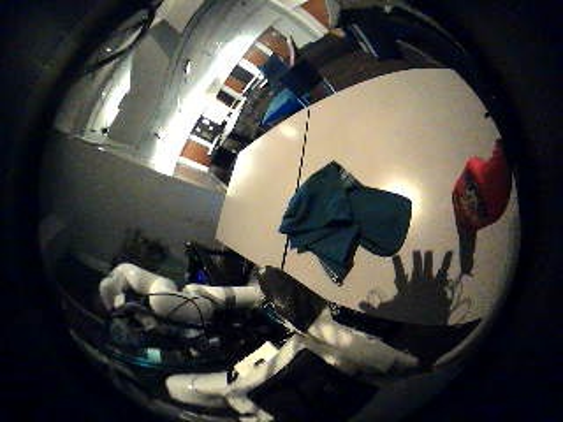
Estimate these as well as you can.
Input: nearer the camera? the spot at (247, 222) or the spot at (189, 185)
Answer in a sentence.
Output: The spot at (247, 222) sits closer.
Input: How much distance separates the camera from the spot at (387, 234)? Tell me briefly.
Output: Close to 8.8 inches.
Input: Camera distance of the spot at (389, 157)? Answer in a sentence.
Output: The camera is 10.9 inches from the spot at (389, 157).
Input: Is the separation between the spot at (354, 283) and the camera under 21 inches? Yes or no?
Output: yes
Input: What's the distance to the spot at (366, 108) from the camera position? Tell me briefly.
Output: Around 13.9 inches.
Input: How far from the camera would you say the spot at (308, 275) is? Tell me briefly.
Output: Maybe 14.3 inches.
